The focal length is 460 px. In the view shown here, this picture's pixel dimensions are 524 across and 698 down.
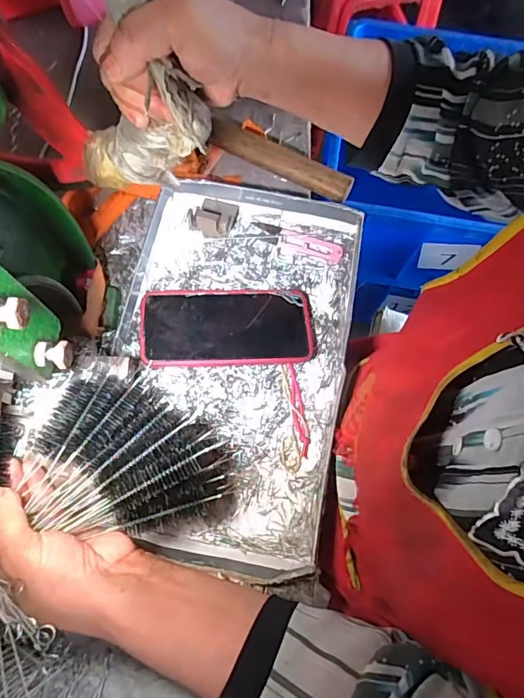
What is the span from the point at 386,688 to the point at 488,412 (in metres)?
0.173

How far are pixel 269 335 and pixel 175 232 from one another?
0.531 ft

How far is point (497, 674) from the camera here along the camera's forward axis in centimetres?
20.9

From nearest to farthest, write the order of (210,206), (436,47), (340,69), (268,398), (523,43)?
(340,69) → (436,47) → (268,398) → (210,206) → (523,43)

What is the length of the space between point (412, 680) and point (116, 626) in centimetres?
17.4

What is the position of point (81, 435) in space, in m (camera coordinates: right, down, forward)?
(-0.128, 0.061, 0.326)

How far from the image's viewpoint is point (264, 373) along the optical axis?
44.7cm

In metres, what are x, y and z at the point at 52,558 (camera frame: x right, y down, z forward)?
(-0.122, 0.123, 0.270)

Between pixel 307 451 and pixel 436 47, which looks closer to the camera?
pixel 436 47

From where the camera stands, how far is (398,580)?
32.3cm

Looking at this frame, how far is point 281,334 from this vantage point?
446 millimetres

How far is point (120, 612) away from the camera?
26.2cm

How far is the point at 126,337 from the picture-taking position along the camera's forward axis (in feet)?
1.425

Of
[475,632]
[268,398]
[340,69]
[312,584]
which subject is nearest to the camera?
[475,632]

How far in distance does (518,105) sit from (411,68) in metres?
0.082

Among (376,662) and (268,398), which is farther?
(268,398)

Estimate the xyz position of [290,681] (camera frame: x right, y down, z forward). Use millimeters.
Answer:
(16, 192, 266)

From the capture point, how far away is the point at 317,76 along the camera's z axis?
0.305 metres

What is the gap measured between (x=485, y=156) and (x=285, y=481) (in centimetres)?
30.3

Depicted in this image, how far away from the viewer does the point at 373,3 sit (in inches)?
39.54

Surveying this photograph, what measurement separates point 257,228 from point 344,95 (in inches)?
7.53

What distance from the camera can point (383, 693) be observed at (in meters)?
0.270

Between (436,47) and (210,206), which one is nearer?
(436,47)
